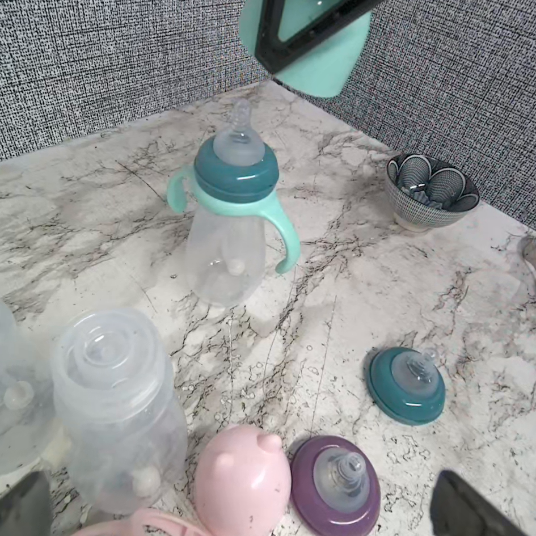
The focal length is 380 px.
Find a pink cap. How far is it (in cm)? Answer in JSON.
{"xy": [241, 486], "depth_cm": 23.0}
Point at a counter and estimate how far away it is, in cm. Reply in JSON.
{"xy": [501, 427], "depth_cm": 32.8}
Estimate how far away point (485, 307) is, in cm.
41.6
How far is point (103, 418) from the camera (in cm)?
16.7
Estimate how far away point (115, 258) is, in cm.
38.4
